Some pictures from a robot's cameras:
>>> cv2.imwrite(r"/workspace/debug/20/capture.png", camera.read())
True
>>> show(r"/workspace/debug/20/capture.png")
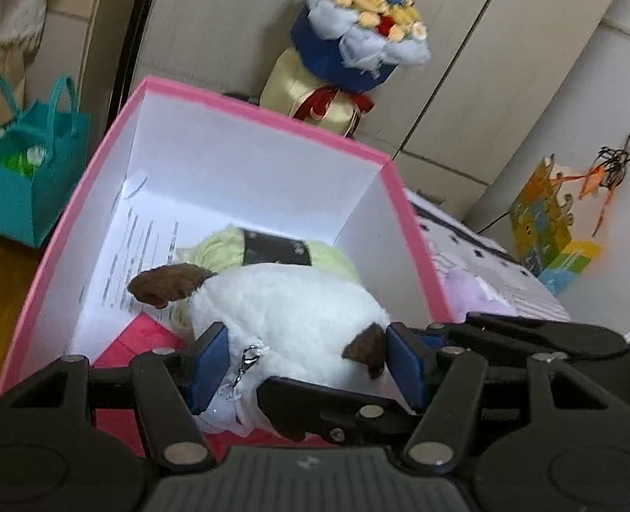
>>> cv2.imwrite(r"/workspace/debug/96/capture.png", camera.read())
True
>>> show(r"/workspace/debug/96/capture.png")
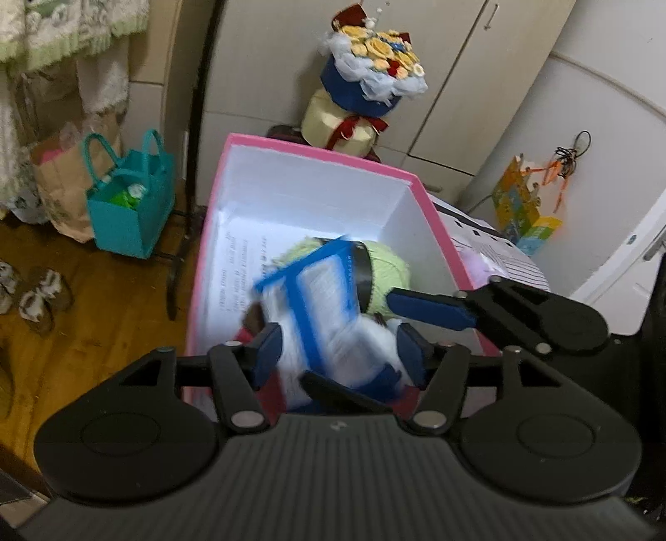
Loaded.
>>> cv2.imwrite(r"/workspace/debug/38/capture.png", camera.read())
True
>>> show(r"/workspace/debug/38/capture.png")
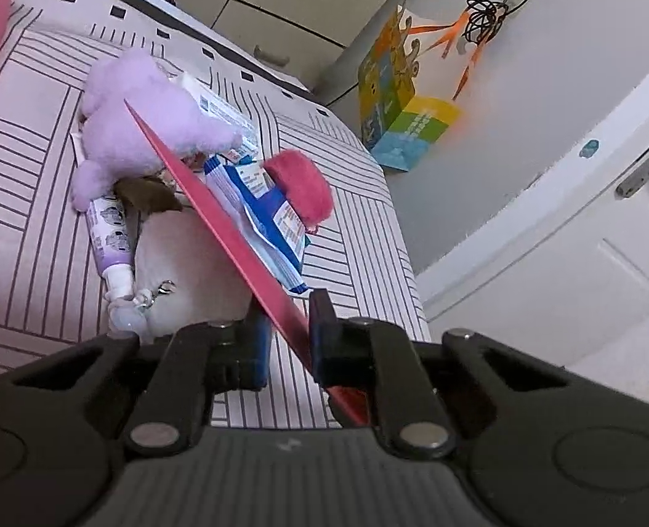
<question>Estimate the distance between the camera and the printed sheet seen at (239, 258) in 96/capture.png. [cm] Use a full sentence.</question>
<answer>The depth at the printed sheet seen at (239, 258) in 96/capture.png is 30.9 cm.</answer>
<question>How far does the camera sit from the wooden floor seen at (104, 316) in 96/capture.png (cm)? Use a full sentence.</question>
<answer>Seen from the camera, the wooden floor seen at (104, 316) in 96/capture.png lies at a depth of 78.6 cm.</answer>
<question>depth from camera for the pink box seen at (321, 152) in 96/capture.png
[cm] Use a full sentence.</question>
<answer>The distance from the camera to the pink box seen at (321, 152) in 96/capture.png is 29.4 cm.</answer>
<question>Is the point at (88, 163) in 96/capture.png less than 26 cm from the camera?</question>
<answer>no</answer>
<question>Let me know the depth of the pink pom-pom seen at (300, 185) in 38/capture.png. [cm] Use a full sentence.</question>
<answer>The camera is separated from the pink pom-pom seen at (300, 185) in 38/capture.png by 35.2 cm.</answer>
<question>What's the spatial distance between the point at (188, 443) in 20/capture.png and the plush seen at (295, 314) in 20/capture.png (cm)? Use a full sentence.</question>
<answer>Between the point at (188, 443) in 20/capture.png and the plush seen at (295, 314) in 20/capture.png, the distance is 9.0 cm.</answer>
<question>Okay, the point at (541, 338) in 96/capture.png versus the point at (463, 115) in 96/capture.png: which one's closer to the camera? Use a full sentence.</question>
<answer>The point at (541, 338) in 96/capture.png and the point at (463, 115) in 96/capture.png differ in depth, and the closer of them is the point at (541, 338) in 96/capture.png.</answer>
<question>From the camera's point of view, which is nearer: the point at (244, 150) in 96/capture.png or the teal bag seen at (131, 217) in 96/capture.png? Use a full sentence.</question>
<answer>The nearer to the camera, of the point at (244, 150) in 96/capture.png and the teal bag seen at (131, 217) in 96/capture.png, is the point at (244, 150) in 96/capture.png.</answer>
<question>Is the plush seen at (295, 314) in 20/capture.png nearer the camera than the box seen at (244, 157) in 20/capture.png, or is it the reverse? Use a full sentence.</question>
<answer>Of the two, the plush seen at (295, 314) in 20/capture.png and the box seen at (244, 157) in 20/capture.png, the one nearest the camera is the plush.</answer>
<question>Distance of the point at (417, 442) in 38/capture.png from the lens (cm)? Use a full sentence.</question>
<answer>The distance between the lens and the point at (417, 442) in 38/capture.png is 6.4 cm.</answer>
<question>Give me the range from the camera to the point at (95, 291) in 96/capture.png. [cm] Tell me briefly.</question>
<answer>The point at (95, 291) in 96/capture.png sits 81.8 cm from the camera.</answer>
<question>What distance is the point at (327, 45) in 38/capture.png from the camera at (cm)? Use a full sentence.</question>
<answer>As far as I can tell, the point at (327, 45) in 38/capture.png is 108.6 cm from the camera.</answer>
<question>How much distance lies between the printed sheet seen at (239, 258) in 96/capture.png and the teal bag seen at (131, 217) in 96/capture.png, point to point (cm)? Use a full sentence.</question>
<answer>The direct distance between the printed sheet seen at (239, 258) in 96/capture.png and the teal bag seen at (131, 217) in 96/capture.png works out to 56.0 cm.</answer>
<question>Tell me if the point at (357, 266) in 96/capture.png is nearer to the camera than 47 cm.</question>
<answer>yes</answer>
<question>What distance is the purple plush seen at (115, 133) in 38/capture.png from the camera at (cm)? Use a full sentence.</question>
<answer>Along the camera's viewing axis, the purple plush seen at (115, 133) in 38/capture.png is 24.3 cm out.</answer>
